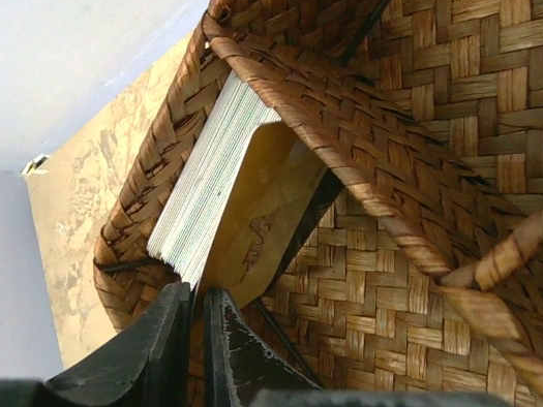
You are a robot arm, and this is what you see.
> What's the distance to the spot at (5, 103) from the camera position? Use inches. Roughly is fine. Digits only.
11
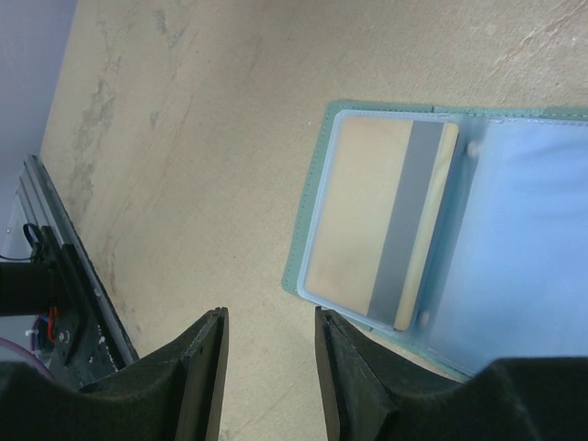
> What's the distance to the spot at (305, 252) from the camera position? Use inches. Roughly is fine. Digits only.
8
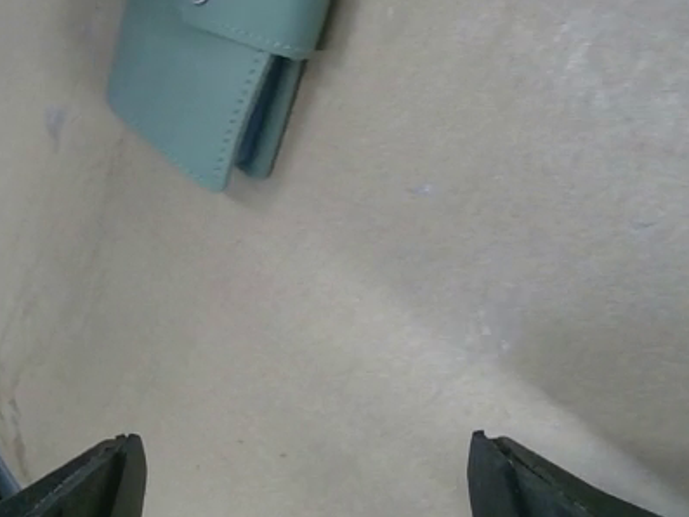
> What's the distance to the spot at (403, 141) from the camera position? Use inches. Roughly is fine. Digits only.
8
